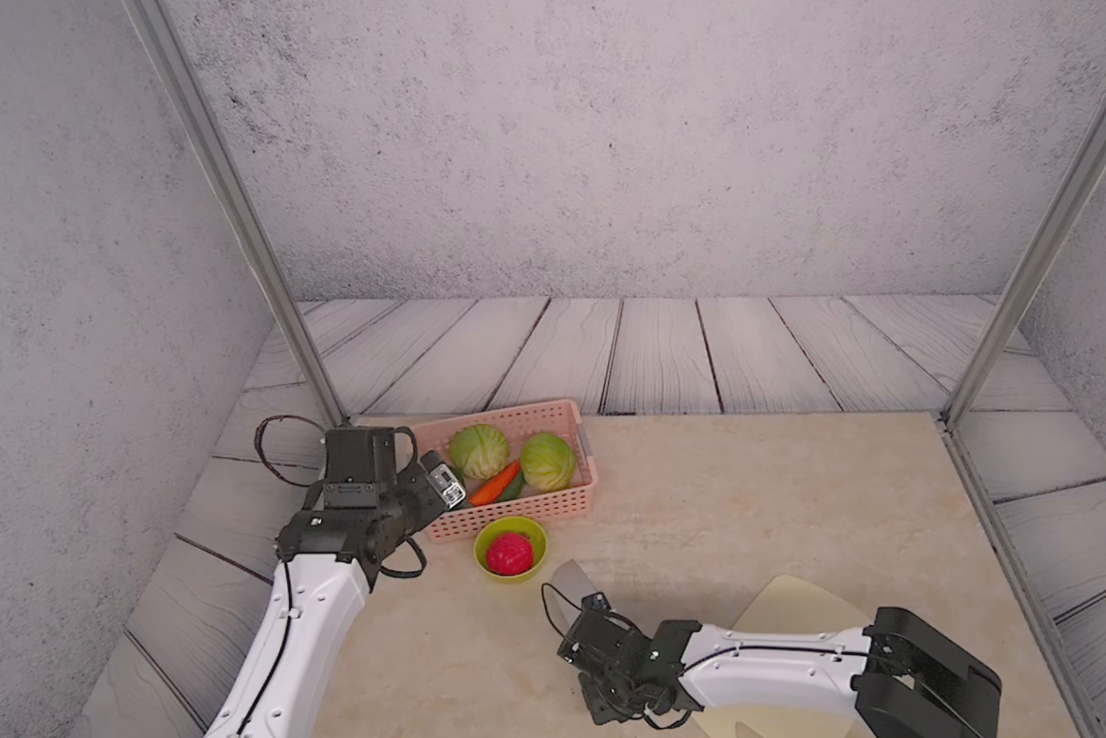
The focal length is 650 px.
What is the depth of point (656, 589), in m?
1.011
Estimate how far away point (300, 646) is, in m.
0.473
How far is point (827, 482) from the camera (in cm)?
113.5
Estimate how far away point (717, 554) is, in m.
1.042
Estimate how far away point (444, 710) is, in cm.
88.2
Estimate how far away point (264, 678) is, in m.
0.452
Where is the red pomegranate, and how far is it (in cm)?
(511, 553), 96.7 cm
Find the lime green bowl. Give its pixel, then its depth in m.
(488, 532), 1.016 m
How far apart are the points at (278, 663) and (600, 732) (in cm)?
50.5
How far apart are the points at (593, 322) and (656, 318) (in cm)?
10.7
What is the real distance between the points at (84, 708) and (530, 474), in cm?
61.7
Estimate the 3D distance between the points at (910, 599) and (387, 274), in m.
0.961
